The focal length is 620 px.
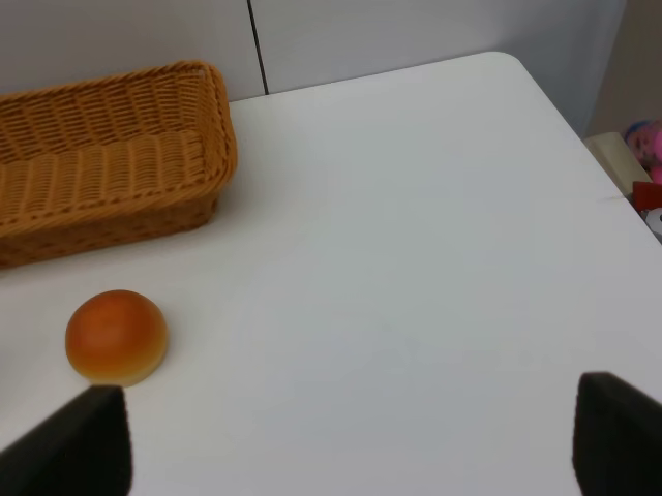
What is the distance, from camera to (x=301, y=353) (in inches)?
17.65

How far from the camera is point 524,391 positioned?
41.2cm

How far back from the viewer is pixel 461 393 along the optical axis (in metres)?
0.415

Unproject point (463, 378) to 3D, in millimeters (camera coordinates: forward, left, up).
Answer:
(422, -91, -85)

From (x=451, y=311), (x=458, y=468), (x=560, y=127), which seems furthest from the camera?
(x=560, y=127)

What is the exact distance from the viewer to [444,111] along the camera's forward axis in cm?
63.9

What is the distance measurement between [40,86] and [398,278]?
41.2 centimetres

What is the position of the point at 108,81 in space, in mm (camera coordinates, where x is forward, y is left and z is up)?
(607, 214, 165)

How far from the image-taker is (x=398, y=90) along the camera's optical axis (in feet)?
2.211

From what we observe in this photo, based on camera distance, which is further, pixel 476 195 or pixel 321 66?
pixel 321 66

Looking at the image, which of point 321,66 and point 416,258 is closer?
point 416,258

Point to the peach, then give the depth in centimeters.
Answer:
[117,335], 41.6 centimeters

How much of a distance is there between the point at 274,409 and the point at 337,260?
0.140 metres

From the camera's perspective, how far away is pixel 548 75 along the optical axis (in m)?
0.758

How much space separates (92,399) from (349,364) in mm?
339

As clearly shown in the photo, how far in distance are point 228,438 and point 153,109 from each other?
363mm

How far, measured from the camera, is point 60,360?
1.528 ft

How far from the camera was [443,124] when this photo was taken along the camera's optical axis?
0.624m
